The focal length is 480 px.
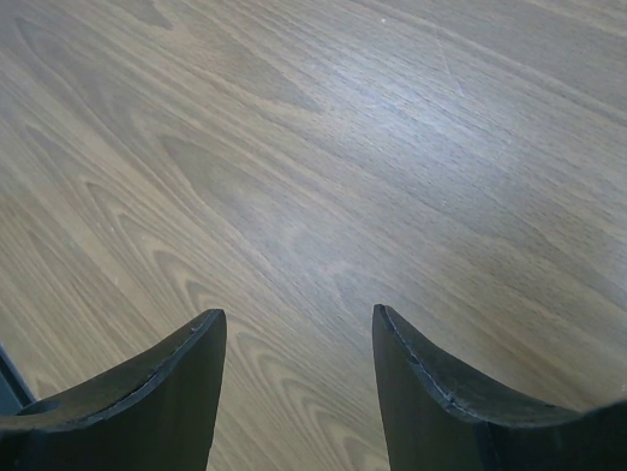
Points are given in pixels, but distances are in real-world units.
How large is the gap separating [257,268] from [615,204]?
178 mm

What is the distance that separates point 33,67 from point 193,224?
0.747 feet

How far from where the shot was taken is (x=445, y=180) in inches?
8.71

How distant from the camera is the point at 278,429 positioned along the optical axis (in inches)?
10.39

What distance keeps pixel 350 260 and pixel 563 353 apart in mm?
106

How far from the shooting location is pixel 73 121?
366mm

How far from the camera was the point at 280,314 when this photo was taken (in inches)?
10.44

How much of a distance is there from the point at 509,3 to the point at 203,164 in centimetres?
18.6

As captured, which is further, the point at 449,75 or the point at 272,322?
the point at 272,322

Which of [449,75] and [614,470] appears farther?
[449,75]

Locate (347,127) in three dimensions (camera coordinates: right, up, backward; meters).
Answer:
(0.018, 0.055, -0.248)

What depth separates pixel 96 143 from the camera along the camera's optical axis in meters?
0.352

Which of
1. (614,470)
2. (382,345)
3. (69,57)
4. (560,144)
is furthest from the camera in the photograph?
(69,57)

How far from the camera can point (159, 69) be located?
32.0 cm

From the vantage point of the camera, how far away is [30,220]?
0.395 meters

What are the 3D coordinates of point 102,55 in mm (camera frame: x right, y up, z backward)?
(-154, 131, -351)

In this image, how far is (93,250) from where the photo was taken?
1.153ft

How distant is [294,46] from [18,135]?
11.04 inches

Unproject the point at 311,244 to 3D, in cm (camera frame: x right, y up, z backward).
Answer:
(-0.1, -0.5, -25.6)

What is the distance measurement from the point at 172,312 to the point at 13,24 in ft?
0.999

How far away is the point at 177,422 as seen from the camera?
0.094 metres

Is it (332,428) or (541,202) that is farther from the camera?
(332,428)

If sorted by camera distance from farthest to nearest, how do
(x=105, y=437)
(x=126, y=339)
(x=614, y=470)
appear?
1. (x=126, y=339)
2. (x=105, y=437)
3. (x=614, y=470)
